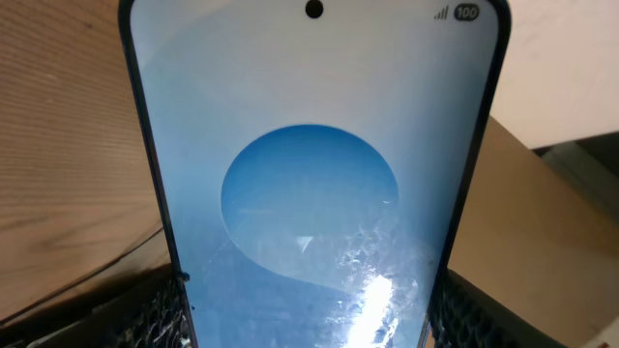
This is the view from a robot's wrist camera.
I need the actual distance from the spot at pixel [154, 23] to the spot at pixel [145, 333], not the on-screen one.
70 mm.
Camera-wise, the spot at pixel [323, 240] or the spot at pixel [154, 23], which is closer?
The spot at pixel [154, 23].
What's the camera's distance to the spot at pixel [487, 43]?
63 mm.
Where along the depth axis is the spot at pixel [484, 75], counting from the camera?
66 mm.
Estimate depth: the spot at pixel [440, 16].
62 mm.
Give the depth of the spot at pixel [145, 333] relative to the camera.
74 mm.
